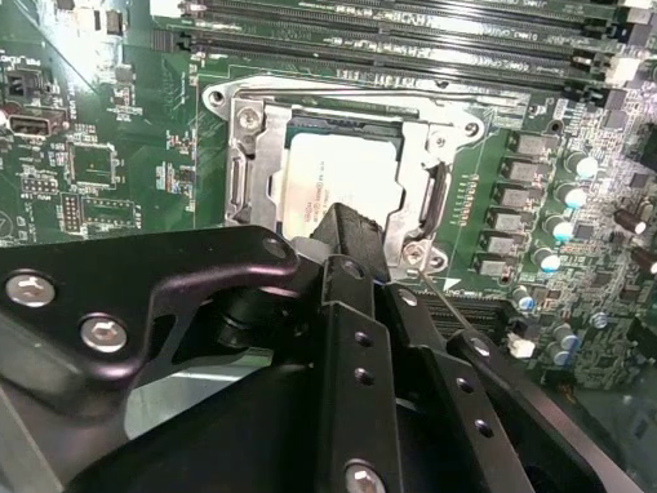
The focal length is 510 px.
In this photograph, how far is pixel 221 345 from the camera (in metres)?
0.105

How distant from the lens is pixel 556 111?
0.195 m

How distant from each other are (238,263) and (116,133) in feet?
0.382

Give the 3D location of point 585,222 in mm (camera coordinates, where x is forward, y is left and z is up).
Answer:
(217, -108, 10)

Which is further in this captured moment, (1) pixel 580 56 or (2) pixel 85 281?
(1) pixel 580 56

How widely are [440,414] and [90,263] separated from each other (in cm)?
6.3

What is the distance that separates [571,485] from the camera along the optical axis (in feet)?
0.299

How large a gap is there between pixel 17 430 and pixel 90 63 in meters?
0.150

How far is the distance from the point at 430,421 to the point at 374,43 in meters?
0.135

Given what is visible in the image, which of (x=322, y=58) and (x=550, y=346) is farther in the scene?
(x=550, y=346)

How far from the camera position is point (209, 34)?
17.2 cm

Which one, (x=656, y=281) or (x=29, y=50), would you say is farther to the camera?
(x=656, y=281)

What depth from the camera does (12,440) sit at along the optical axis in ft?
0.212

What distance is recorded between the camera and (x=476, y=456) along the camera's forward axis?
0.248 ft

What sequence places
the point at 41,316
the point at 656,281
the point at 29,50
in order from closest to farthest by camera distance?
the point at 41,316
the point at 29,50
the point at 656,281

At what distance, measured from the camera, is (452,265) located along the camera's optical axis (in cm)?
22.1

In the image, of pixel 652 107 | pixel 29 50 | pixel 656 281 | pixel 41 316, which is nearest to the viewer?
pixel 41 316

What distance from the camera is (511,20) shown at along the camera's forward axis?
17.8 centimetres

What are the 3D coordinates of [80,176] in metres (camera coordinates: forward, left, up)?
(0.194, 0.096, 0.027)

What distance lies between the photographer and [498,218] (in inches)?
8.10

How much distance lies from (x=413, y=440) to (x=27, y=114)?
16.6 centimetres

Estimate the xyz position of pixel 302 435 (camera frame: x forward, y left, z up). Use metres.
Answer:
(0.073, 0.004, -0.028)

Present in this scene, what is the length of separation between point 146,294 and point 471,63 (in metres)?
0.150
